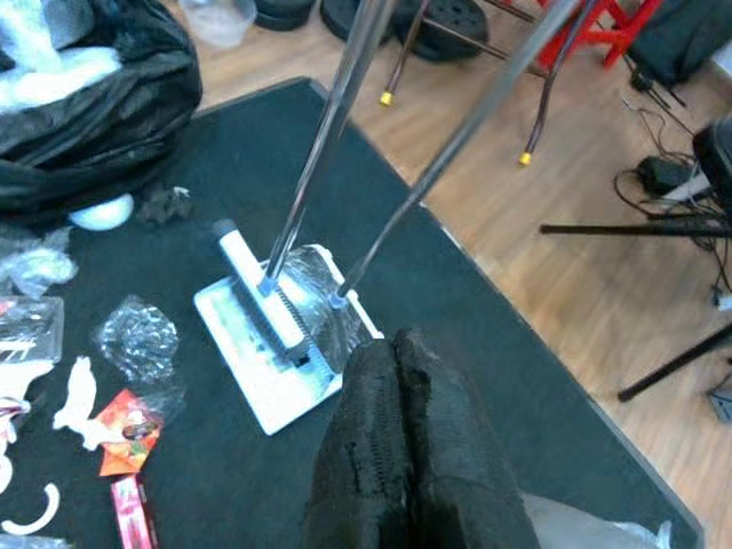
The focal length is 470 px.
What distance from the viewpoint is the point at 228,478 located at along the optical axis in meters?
0.647

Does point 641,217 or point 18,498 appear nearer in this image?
point 18,498

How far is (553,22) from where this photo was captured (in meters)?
0.345

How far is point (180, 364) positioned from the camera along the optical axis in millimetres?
689

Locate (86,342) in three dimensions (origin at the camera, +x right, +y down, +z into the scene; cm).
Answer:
(-40.5, 10.2, 65.7)

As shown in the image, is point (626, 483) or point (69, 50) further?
point (626, 483)

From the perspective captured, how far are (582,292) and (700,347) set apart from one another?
25.9cm

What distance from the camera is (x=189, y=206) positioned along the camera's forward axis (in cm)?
80.0

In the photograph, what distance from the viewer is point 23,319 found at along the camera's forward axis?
2.082 feet

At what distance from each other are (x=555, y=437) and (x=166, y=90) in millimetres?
908

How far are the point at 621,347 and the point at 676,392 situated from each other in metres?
0.157

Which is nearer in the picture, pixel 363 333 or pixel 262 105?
pixel 363 333

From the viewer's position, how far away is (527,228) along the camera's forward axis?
43.25 inches

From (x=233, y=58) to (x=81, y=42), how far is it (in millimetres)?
333

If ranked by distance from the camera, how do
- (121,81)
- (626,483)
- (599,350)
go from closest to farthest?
(121,81)
(626,483)
(599,350)

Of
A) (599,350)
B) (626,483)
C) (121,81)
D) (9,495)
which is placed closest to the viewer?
(9,495)

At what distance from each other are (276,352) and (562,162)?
0.938 meters

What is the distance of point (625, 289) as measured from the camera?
1.112 metres

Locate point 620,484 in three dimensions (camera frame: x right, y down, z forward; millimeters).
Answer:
(477, 407, 874)

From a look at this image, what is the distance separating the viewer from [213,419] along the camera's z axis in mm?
674

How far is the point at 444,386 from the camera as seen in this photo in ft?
0.237

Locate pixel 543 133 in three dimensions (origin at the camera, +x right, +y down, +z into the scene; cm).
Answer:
(48.0, -38.0, 127.3)

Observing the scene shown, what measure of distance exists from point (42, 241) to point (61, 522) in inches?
15.35
